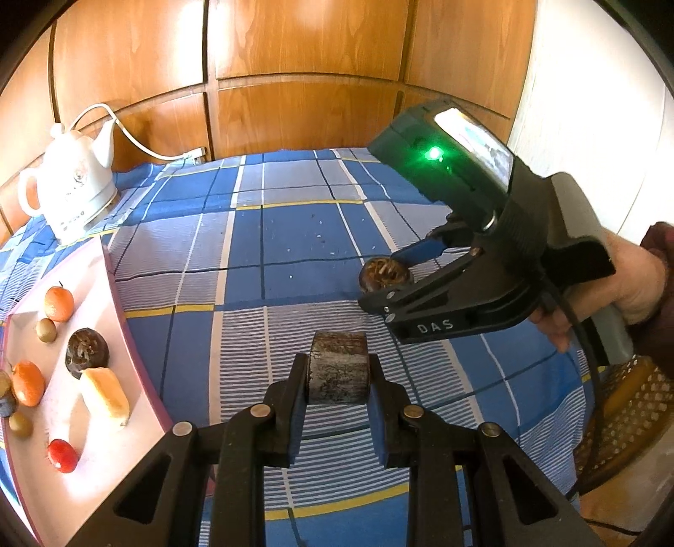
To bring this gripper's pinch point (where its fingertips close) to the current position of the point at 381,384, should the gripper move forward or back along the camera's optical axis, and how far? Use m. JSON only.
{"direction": "back", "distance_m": 0.037}

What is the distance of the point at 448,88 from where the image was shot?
410 millimetres

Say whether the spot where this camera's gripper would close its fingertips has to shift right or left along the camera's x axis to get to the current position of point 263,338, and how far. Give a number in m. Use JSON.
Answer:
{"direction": "left", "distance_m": 0.051}

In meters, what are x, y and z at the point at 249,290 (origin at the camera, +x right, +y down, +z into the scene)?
(-0.073, -0.003, 0.212)

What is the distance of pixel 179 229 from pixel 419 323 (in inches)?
10.99

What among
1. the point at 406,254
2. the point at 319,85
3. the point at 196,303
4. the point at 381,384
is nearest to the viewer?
the point at 381,384

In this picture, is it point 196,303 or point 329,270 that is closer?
point 196,303

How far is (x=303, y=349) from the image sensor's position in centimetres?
17.9

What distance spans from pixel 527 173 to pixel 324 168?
360mm

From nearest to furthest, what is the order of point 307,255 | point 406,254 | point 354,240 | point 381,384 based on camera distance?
point 381,384 < point 406,254 < point 307,255 < point 354,240

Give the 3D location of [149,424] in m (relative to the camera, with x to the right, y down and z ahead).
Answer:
(-0.121, 0.086, 0.121)

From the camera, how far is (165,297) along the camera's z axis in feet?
0.637

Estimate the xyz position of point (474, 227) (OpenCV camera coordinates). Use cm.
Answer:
(5.7, -2.7, 9.3)

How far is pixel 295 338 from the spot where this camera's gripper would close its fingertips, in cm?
6.1

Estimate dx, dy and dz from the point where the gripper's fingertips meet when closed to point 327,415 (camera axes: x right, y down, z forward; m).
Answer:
(-0.005, 0.040, 0.016)

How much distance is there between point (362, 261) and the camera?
250 mm

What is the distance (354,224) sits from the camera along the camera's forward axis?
0.291 metres

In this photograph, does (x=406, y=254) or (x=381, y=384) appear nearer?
(x=381, y=384)

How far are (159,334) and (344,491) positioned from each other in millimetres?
174

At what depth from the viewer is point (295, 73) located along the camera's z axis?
0.351 metres

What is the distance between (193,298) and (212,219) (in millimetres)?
125

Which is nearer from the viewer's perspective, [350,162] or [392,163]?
[392,163]

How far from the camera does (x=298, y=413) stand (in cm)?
8.3

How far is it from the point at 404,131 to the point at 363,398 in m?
0.110

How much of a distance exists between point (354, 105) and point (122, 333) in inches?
21.22

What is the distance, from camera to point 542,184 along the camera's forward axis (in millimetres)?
89

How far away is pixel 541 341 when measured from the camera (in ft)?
0.631
